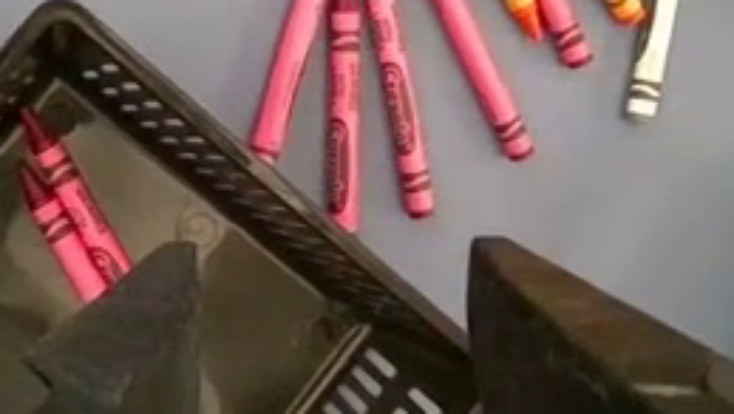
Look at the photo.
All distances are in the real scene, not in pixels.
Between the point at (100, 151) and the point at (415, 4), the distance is 0.105 m.
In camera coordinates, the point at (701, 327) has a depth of 0.346 m.
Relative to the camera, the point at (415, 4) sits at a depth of 0.282 m.
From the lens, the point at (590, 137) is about 0.314 m away.
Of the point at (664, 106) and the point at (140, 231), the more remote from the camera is the point at (664, 106).
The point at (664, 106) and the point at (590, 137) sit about 0.030 m from each other.
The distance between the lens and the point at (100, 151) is 0.254 m.
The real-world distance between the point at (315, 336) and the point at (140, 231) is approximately 0.064 m.
